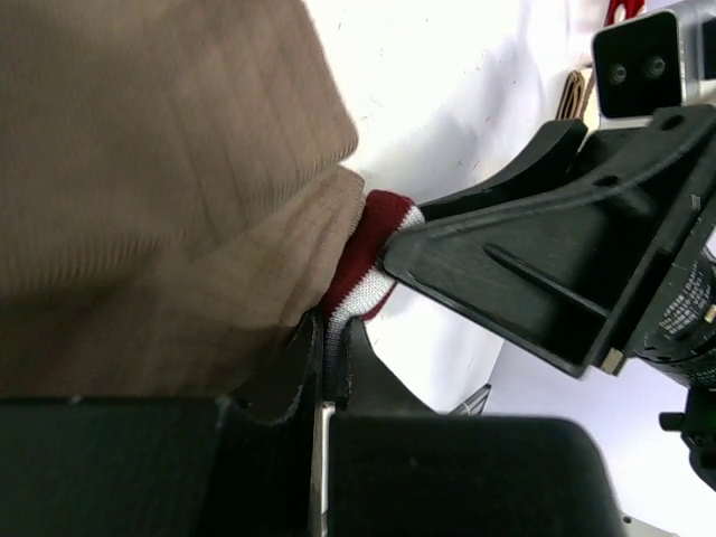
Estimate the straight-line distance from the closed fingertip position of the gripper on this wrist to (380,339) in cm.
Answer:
8.7

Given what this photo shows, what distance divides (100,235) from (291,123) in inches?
2.11

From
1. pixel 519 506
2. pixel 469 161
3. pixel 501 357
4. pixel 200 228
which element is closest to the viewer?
pixel 519 506

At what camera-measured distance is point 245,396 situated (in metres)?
0.08

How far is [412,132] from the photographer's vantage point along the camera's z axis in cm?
18.0

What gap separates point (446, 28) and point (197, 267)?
140 millimetres

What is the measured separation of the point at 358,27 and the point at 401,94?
3.8 centimetres

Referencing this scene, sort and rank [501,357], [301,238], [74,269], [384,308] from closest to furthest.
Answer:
[74,269] → [301,238] → [384,308] → [501,357]

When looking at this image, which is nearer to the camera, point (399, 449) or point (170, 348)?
point (399, 449)

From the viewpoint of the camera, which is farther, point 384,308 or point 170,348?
point 384,308

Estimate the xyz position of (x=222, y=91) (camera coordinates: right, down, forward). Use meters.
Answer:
(-0.028, -0.038, 0.092)

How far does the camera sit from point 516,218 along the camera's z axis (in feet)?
0.47

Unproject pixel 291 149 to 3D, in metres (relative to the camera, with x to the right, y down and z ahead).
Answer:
(-0.017, -0.032, 0.113)

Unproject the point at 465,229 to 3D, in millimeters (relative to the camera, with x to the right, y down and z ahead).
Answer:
(35, -13, 140)

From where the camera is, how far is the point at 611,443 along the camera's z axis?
67.7 centimetres

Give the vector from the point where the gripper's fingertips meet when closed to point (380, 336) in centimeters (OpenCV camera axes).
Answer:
(1.9, 1.6, 8.1)

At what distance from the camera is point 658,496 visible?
2.112ft

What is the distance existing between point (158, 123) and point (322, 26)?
5.5 centimetres

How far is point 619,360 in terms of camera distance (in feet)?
0.50

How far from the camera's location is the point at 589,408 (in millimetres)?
694

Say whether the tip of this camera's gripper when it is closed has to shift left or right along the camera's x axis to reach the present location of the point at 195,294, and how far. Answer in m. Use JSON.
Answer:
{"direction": "left", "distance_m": 0.033}

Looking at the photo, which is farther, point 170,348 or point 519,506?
point 170,348

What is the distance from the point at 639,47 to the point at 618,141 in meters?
0.05

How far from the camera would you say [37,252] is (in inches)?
2.84

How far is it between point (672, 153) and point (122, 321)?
0.545ft

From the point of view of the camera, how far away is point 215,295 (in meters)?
0.11

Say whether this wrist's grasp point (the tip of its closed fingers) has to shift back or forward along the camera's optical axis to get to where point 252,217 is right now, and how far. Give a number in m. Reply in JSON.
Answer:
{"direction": "back", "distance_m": 0.038}
